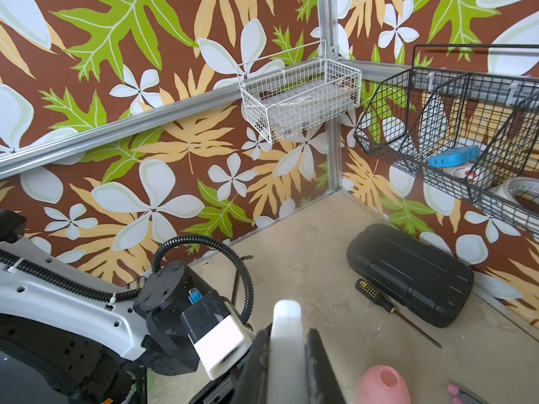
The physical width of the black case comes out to 14.4 centimeters.
